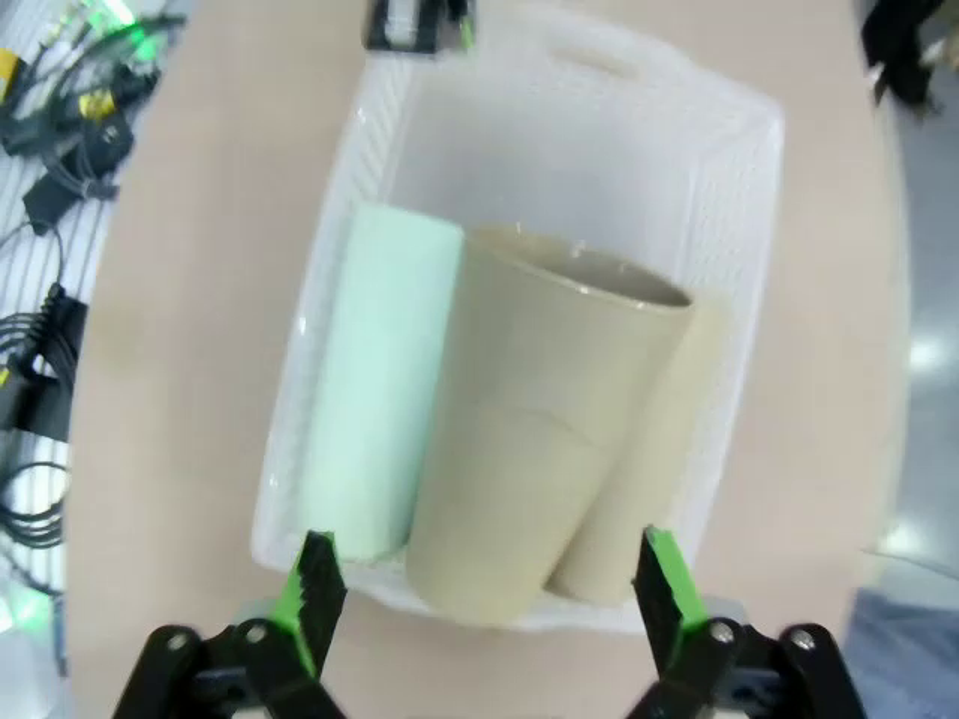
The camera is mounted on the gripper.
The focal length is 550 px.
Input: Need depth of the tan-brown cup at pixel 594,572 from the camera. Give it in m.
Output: 0.247 m.
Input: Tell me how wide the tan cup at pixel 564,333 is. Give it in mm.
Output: 68 mm.
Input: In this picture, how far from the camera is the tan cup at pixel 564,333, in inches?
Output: 6.3 in.
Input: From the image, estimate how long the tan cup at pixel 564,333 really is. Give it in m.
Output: 0.169 m.
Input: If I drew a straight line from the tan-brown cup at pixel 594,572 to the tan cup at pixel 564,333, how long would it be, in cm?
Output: 14.1 cm.
